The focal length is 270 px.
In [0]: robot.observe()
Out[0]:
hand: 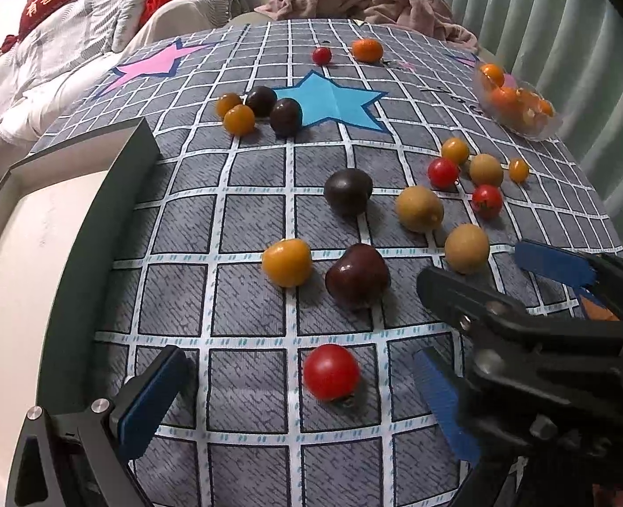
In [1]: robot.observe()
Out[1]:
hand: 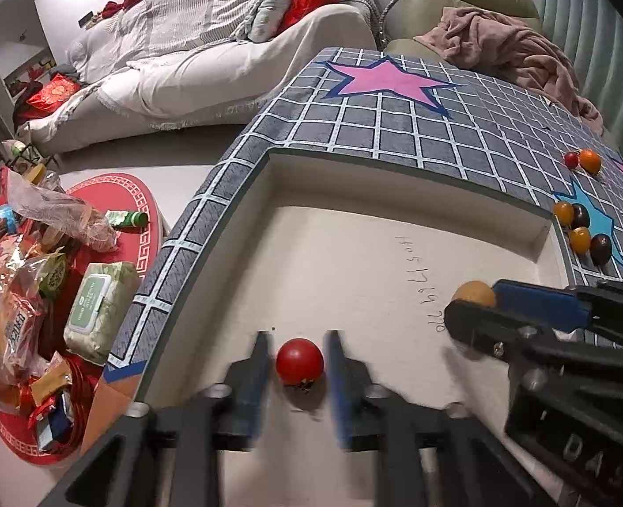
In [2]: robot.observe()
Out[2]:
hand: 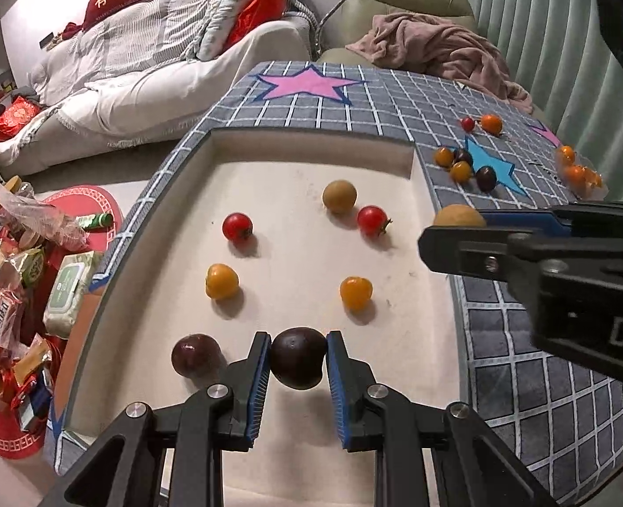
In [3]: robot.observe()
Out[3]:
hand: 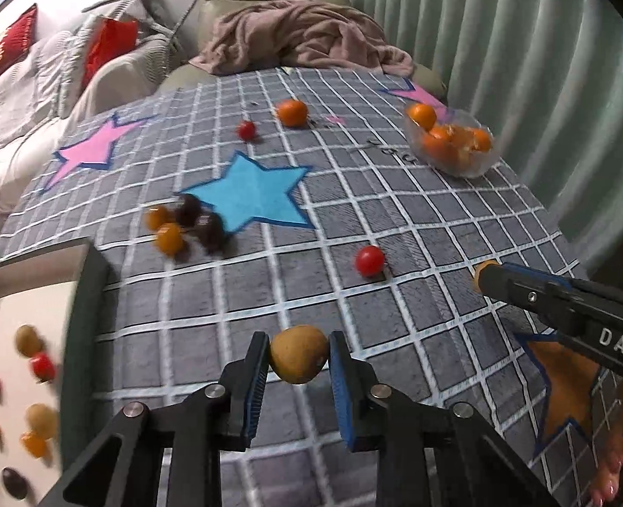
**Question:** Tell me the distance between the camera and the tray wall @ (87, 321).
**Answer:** The depth is 5.4 in.

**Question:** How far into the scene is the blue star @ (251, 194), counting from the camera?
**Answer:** Its depth is about 9.2 in.

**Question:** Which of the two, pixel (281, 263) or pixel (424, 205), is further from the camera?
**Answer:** Pixel (424, 205) is deeper.

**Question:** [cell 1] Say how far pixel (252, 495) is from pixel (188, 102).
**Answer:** My estimate is 47.7 in.

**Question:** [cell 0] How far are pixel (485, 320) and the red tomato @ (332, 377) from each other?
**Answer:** Roughly 2.2 in in a straight line.

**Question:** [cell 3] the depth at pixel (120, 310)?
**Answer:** About 6.2 in from the camera.

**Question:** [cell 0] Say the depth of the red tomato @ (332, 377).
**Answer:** Close to 3.6 in.

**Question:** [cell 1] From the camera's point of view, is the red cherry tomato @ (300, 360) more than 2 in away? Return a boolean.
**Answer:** true

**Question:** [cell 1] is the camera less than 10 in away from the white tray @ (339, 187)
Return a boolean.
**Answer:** true

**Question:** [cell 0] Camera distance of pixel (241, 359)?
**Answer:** Roughly 4.2 in.

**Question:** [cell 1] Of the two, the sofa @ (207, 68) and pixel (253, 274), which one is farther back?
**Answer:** The farther one is the sofa @ (207, 68).

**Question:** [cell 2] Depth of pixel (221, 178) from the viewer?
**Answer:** Roughly 9.6 in.

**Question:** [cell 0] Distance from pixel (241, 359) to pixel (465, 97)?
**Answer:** 14.3 in or so.

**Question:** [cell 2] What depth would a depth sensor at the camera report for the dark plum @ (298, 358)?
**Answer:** The camera is 4.1 in from the dark plum @ (298, 358).

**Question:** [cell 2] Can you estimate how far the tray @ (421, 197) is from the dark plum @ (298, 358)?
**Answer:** Just about 6.8 in.

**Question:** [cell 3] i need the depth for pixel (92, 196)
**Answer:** Around 9.2 in.

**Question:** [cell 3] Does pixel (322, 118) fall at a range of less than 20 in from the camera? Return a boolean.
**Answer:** true

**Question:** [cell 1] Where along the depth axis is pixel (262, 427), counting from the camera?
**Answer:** Approximately 4.2 in.

